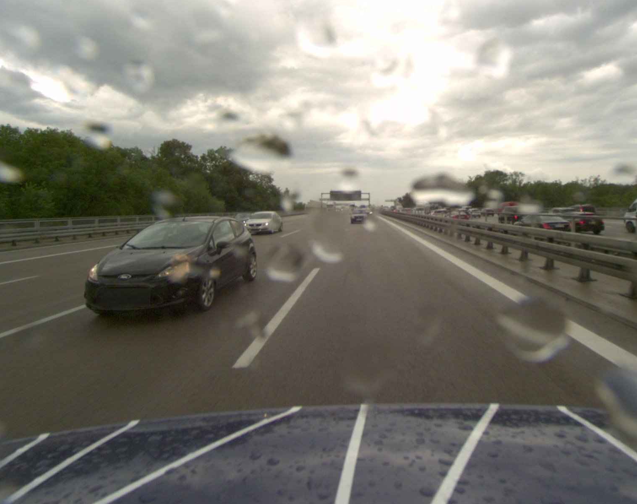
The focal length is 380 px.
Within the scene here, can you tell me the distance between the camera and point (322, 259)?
40.6 ft

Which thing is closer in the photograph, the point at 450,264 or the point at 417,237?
the point at 450,264

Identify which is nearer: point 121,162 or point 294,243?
point 294,243

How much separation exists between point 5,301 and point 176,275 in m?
4.89

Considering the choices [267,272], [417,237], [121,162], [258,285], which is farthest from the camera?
[121,162]

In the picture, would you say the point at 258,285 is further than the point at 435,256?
No

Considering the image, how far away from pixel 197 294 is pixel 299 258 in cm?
705

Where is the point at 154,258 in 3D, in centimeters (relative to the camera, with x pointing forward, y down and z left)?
(637, 7, 246)

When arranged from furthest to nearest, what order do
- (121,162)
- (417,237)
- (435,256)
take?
(121,162) → (417,237) → (435,256)

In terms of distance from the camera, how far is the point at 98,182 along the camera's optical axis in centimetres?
3336

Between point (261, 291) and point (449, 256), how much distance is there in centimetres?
620

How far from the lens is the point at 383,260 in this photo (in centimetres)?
1120

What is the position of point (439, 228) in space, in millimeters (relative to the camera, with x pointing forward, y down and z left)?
(18024, -1127, -6016)

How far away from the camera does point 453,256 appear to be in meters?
11.4

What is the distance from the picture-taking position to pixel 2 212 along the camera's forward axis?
2550cm

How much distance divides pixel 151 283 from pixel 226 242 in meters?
2.74

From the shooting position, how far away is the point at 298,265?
11.4 metres

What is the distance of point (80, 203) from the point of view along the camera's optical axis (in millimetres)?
33681

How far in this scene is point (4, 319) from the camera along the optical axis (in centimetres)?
712

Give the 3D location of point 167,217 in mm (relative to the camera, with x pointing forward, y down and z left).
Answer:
(40378, -3607, 14610)

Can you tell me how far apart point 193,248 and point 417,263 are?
567 cm

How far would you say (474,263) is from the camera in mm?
9976

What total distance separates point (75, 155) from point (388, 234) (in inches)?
1055
